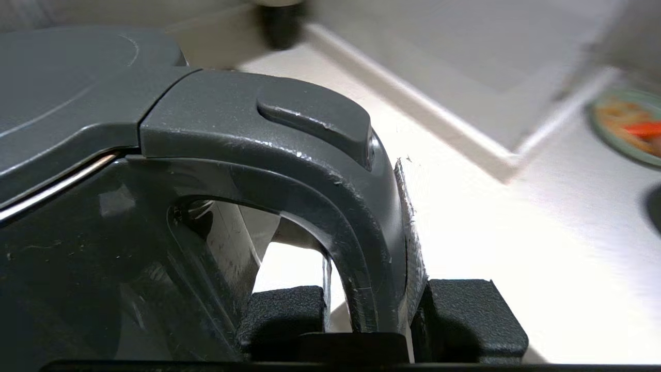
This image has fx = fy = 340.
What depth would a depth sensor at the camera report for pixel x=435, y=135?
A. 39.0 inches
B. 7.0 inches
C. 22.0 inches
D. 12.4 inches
C

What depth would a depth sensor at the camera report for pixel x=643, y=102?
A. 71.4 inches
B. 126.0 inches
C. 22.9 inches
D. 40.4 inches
C

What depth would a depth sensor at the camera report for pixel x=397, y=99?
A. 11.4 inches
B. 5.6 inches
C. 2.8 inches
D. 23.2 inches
D

